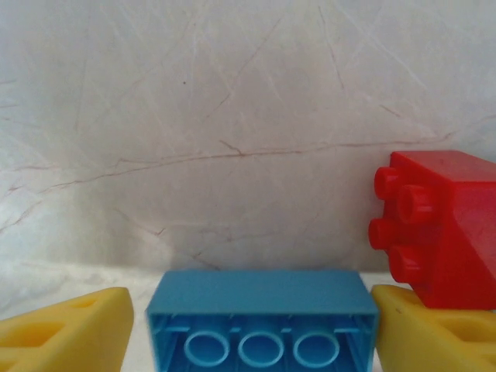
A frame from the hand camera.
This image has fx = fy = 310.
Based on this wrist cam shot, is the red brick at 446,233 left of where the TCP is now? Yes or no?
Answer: no
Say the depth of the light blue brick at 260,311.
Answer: 8 cm
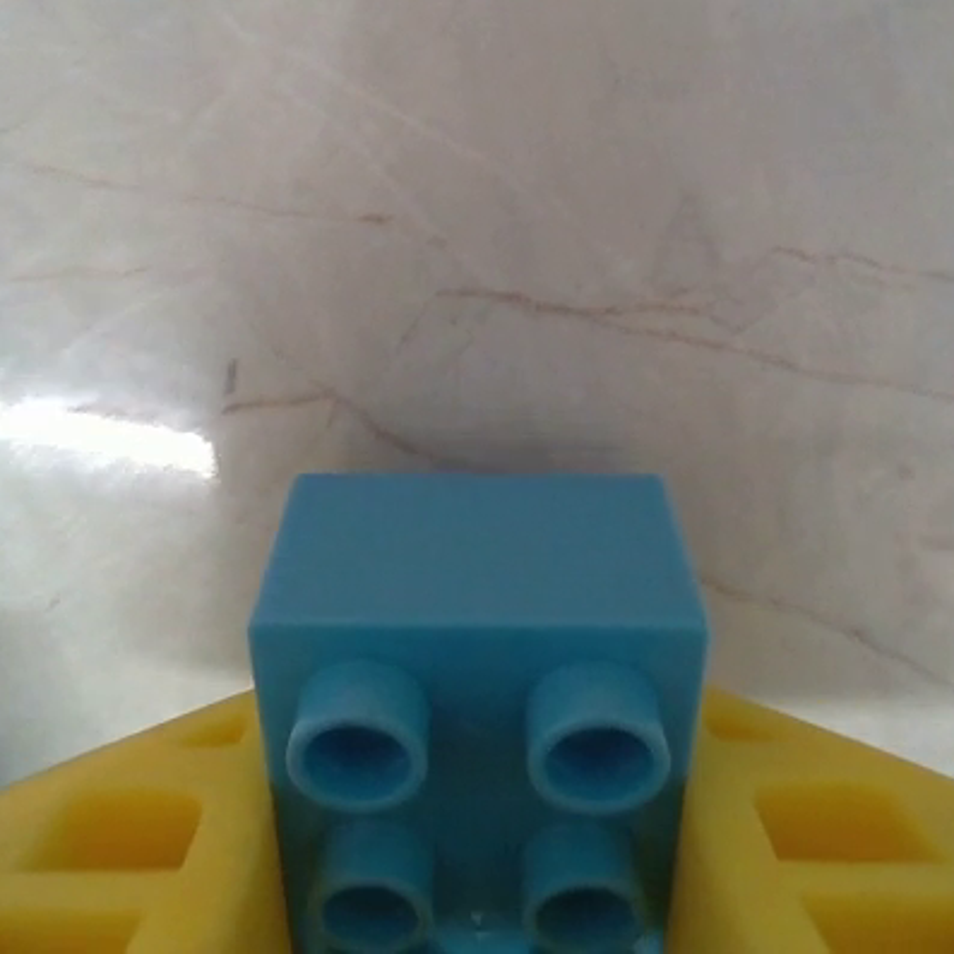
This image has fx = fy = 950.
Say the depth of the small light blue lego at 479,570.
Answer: 7 cm
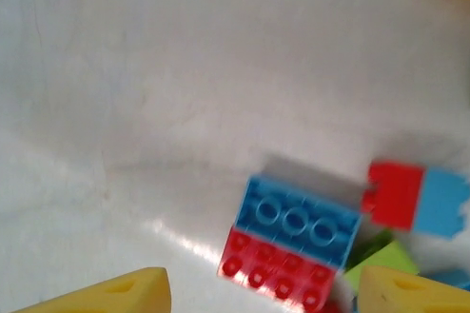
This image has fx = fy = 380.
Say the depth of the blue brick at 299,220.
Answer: 21 cm
